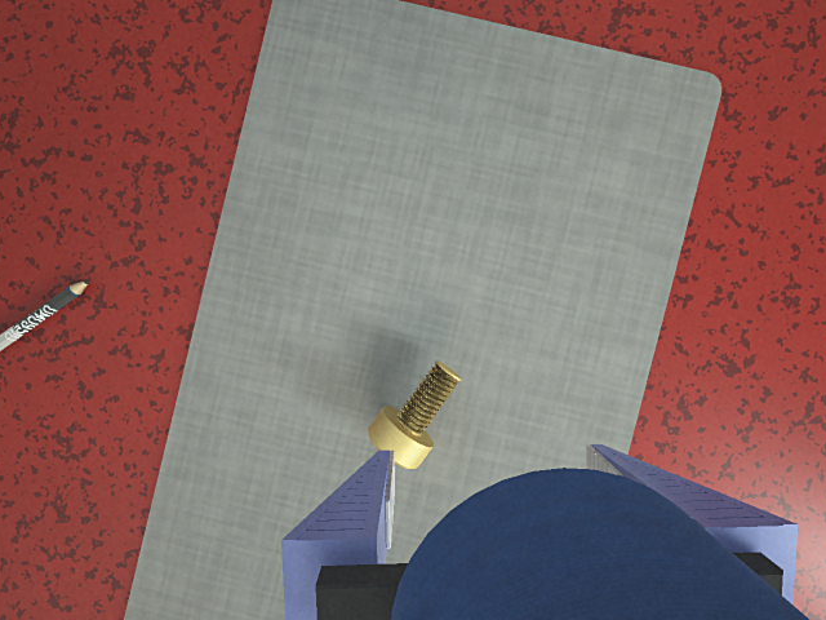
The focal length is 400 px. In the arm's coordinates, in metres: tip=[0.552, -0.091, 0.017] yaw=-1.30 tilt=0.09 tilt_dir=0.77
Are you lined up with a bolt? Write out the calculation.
Bolt: at (413, 419)
Where the gripper would land: (467, 408)
Error right in the picture ≈ -0.028 m
Error up in the picture ≈ 0.000 m
Picture right, in the arm's axes = (cos(yaw), sin(yaw)) = (cos(-1.30), sin(-1.30)) = (0.267, -0.964)
Picture up, in the arm's axes = (-sin(yaw), cos(yaw)) = (0.964, 0.267)
Move = error right × picture right + error up × picture up = -0.028 × (0.267, -0.964) + 0.000 × (0.964, 0.267) = (-0.007, 0.027) m
Goal = tip + move = (0.552, -0.091) + (-0.007, 0.027) = (0.545, -0.064) m
Distance to move = √((-0.007)² + 0.027²) = 0.028 m
Lined up (within 0.02 m)? 0.028 ≥ 0.02, so no
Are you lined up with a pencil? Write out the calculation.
Pencil: at (17, 331)
Where the gripper would land: (467, 408)
Error right in the picture ≈ -0.234 m
Error up in the picture ≈ 0.045 m
Picture right, in the arm's axes = (cos(yaw), sin(yaw)) = (cos(-1.30), sin(-1.30)) = (0.267, -0.964)
Picture up, in the arm's axes = (-sin(yaw), cos(yaw)) = (0.964, 0.267)
Move = error right × picture right + error up × picture up = -0.234 × (0.267, -0.964) + 0.045 × (0.964, 0.267) = (-0.019, 0.238) m
Goal = tip + move = (0.552, -0.091) + (-0.019, 0.238) = (0.533, 0.147) m
Distance to move = √((-0.019)² + 0.238²) = 0.239 m
Lined up (within 0.02 m)? 0.239 ≥ 0.02, so no
